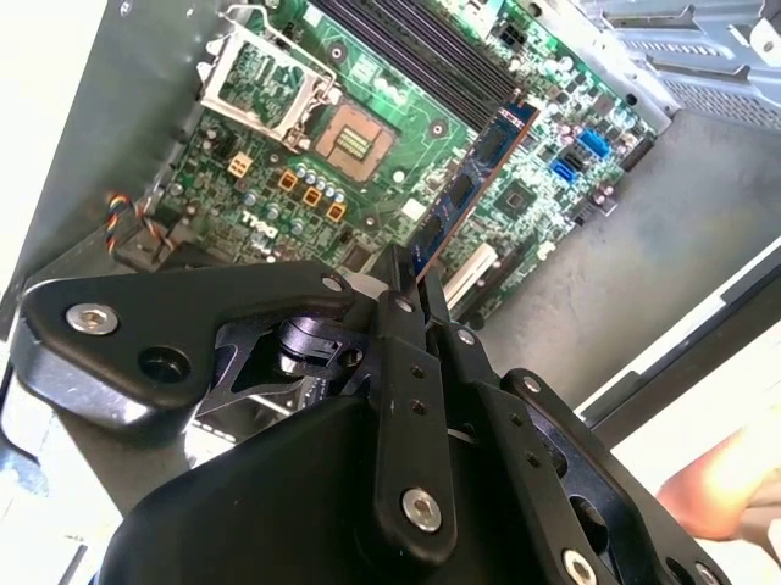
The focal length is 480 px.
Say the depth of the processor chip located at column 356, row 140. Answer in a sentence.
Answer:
Its depth is about 30.7 centimeters.
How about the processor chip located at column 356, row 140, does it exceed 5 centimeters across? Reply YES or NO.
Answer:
NO.
